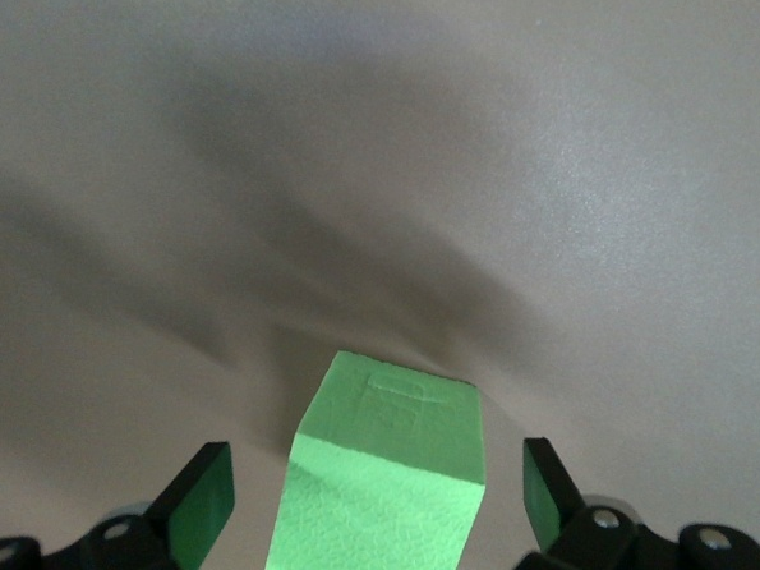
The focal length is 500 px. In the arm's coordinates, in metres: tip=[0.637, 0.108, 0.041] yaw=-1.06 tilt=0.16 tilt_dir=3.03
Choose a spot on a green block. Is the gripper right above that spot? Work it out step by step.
Green block: pixel (385, 486)
Spot straight below the gripper: (379, 445)
Offset right in the image: about 0.004 m
Offset up in the image: about 0.000 m
Image right, in the arm's axes = (cos(yaw), sin(yaw)) = (cos(-1.06), sin(-1.06)) = (0.489, -0.872)
Image up, in the arm's axes = (-sin(yaw), cos(yaw)) = (0.872, 0.489)
Move = offset right * image right + offset up * image up = 0.004 * (0.489, -0.872) + 0.000 * (0.872, 0.489) = (0.002, -0.003) m
New position = tip + move = (0.637, 0.108) + (0.002, -0.003) = (0.639, 0.105) m
Length of the move = sqrt(0.002^2 + (-0.003)^2) = 0.004 m
Lined up (within 0.02 m)? 0.004 < 0.02, so yes
